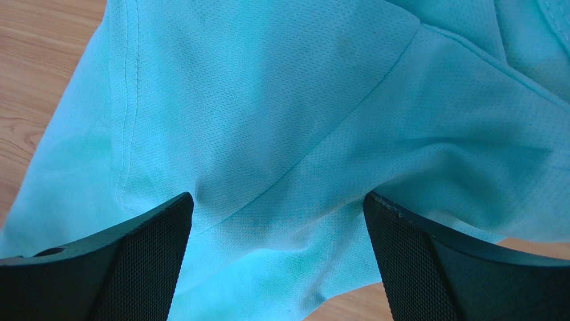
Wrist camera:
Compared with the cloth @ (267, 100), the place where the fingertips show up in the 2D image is lower.
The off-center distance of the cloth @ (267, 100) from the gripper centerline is 0.6cm to the left.
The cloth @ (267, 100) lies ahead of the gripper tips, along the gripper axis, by 2.9cm.
